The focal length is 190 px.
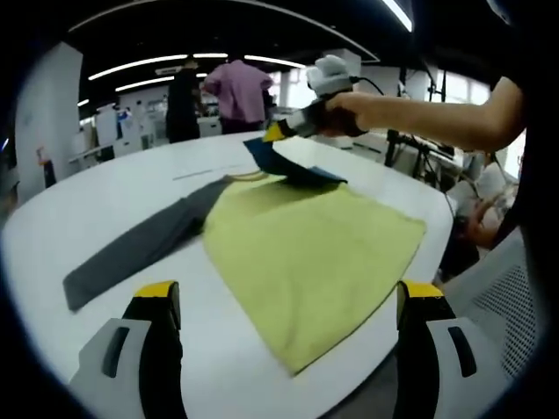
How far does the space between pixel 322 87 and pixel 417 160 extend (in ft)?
6.077

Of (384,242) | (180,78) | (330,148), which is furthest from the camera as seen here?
(180,78)

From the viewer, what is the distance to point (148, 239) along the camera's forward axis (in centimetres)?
25.0

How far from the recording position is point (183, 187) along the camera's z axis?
421 millimetres

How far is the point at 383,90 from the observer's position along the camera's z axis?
357.3cm

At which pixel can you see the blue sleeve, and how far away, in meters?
[292,166], 0.407 meters

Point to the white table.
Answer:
(77, 226)

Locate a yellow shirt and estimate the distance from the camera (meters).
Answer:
[315, 249], 0.261 meters

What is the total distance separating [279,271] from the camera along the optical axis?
0.225 metres

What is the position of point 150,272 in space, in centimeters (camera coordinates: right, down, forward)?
(-17.6, 8.7, 20.0)

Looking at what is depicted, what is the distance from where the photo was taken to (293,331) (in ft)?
0.516

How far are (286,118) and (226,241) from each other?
222mm

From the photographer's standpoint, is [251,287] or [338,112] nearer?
[251,287]

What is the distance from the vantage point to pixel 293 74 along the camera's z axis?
4.828 metres

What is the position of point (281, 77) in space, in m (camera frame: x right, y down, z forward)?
(0.027, -4.399, 5.133)

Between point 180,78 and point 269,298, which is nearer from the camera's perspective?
point 269,298

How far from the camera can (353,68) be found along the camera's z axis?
3.443 m

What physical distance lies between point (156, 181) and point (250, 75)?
167.1 centimetres

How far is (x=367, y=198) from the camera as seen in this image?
1.324ft

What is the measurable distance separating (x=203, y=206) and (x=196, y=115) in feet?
5.865
